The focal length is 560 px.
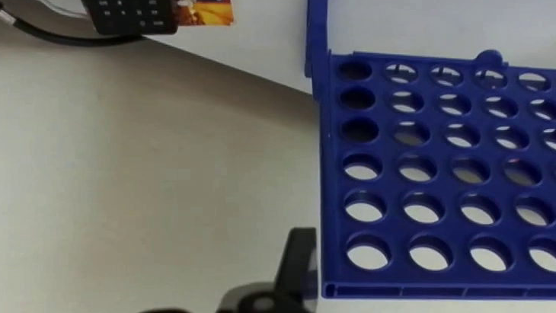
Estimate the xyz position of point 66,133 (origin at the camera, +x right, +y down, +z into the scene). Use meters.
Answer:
(-0.155, -0.017, 0.449)

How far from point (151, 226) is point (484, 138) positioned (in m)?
0.247

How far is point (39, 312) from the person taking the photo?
14.15 inches

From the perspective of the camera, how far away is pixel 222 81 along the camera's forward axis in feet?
1.767

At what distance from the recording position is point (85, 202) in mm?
417

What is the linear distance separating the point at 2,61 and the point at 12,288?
0.191 metres

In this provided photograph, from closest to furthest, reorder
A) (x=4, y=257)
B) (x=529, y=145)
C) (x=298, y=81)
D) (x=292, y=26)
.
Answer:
(x=529, y=145), (x=4, y=257), (x=292, y=26), (x=298, y=81)

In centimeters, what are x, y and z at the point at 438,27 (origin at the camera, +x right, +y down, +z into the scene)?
(13.0, -10.5, 44.2)

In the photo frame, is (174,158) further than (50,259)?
Yes

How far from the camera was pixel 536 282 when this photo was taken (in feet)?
0.741

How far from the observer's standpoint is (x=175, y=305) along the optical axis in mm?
388

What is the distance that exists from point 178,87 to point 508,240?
347 millimetres

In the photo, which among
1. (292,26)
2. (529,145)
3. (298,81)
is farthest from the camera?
(298,81)

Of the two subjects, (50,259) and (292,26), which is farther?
(292,26)

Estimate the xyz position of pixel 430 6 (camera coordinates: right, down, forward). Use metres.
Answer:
(0.120, -0.118, 0.431)

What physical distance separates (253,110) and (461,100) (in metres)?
0.248

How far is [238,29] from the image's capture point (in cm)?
45.8

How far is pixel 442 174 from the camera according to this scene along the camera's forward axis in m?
0.271

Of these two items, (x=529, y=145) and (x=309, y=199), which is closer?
(x=529, y=145)

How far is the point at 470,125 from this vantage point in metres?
0.299

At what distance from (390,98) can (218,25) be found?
0.179 metres

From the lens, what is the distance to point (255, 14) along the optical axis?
0.446 m

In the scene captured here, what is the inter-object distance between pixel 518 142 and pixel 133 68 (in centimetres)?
33.8
